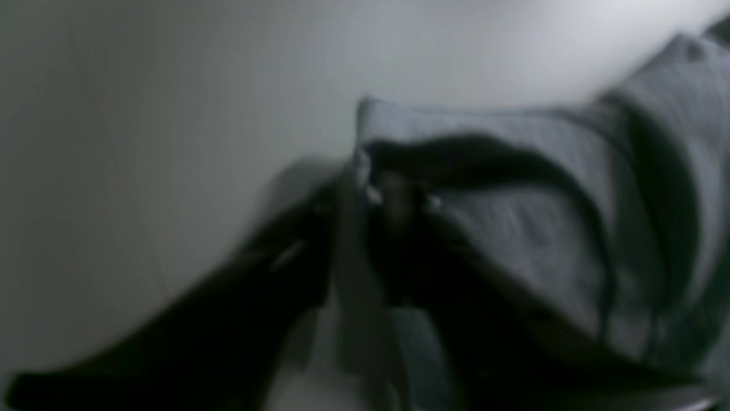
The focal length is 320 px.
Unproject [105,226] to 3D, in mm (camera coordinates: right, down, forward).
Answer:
(-123, 10, 151)

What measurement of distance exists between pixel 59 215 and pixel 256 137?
3.94 inches

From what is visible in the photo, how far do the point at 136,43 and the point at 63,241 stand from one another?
10.2cm

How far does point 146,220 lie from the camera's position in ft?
0.497

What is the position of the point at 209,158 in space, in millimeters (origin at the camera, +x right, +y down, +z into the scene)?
(-75, -23, 154)

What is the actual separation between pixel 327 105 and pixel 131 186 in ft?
0.333

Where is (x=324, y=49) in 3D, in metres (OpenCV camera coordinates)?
(-0.020, -0.078, 0.159)

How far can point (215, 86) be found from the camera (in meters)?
0.156

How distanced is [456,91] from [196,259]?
0.153m

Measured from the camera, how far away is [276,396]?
0.498 ft

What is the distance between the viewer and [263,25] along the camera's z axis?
158mm

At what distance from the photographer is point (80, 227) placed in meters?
0.150

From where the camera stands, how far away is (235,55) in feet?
0.515

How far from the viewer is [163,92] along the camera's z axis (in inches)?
6.09

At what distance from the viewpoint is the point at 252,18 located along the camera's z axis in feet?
0.518

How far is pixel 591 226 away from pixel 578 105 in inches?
2.42

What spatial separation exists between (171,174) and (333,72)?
0.306 feet

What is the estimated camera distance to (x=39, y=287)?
0.149m
